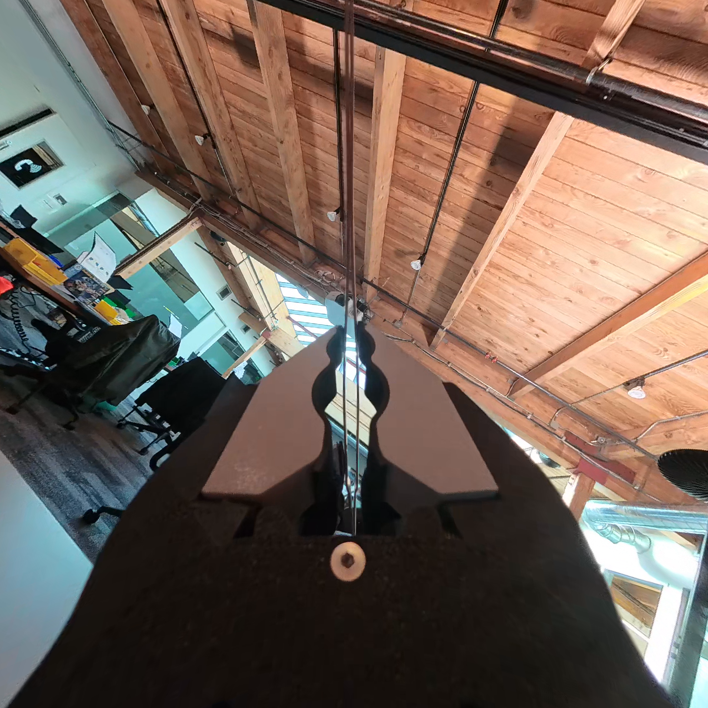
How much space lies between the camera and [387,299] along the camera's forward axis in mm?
4728

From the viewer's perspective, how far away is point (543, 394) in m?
4.088

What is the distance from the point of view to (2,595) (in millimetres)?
259

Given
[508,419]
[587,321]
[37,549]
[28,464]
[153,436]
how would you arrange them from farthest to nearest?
[508,419] > [153,436] > [587,321] > [28,464] > [37,549]

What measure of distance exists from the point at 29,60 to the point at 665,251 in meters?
7.942

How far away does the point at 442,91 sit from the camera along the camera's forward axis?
7.263ft

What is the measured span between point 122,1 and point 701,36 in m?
5.364

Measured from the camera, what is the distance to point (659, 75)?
5.025 ft

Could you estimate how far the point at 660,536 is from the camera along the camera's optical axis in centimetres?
383.6

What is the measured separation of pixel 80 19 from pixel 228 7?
312.2 cm

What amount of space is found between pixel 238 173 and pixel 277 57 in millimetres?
2013

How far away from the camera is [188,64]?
326.6 centimetres

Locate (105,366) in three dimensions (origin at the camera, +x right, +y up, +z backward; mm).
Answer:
(-1699, -83, -2057)

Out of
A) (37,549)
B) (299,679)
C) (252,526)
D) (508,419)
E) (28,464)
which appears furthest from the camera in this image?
(508,419)

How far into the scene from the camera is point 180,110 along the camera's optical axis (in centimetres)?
436.4

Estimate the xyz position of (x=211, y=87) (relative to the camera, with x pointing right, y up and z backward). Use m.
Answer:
(-1.676, 3.166, -3.548)

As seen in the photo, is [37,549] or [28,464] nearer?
[37,549]

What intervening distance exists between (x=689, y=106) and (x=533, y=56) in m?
0.702

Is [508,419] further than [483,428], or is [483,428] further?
[508,419]

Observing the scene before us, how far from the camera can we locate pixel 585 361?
10.482ft

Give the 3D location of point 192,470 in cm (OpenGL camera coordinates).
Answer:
(-3.7, -2.6, -6.9)

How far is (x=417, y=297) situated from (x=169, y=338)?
301.6cm

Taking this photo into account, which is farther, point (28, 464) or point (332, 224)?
point (332, 224)
